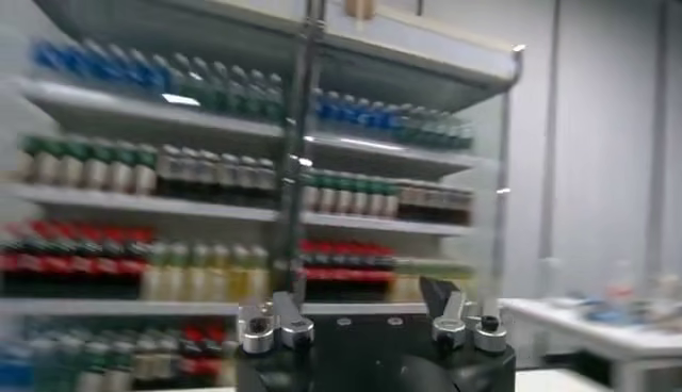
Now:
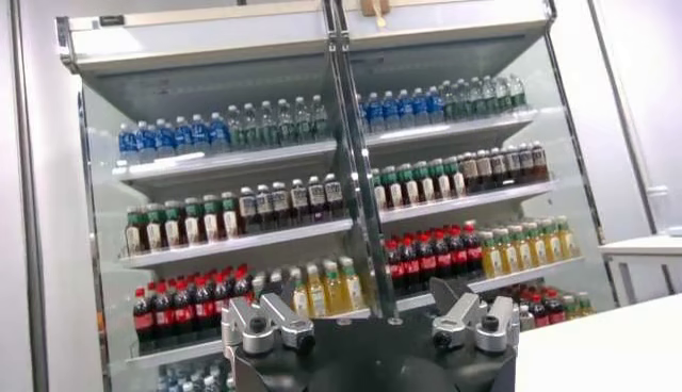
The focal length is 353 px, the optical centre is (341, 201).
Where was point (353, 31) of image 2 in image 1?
[329, 24]
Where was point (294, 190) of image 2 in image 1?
[225, 165]
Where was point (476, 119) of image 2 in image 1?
[423, 150]
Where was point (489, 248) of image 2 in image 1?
[400, 275]
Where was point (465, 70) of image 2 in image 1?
[426, 100]
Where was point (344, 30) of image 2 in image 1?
[321, 20]
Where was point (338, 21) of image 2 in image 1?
[316, 9]
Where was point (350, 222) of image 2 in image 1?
[274, 213]
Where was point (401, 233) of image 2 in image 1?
[321, 238]
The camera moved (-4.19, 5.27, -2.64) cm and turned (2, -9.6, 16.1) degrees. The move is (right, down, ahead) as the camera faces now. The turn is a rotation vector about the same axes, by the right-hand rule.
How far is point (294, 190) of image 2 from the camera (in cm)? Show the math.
Same point in image 1: (225, 165)
Lens distortion: small
With the camera's turn undone = (225, 165) rotated by (-2, 9.6, -16.1) degrees = (284, 203)
Parallax in y = 203 - 190 = 13 px
Pixels from centre = 203 - 201 = 2 px
Depth = (focal length × move down - pixels from centre × move ahead) / parallax = (353 × 5.27 - 2 × (-2.64)) / 13 = (1860.31 - (-5.28)) / 13 = 1865.59 / 13 = 143.5 cm
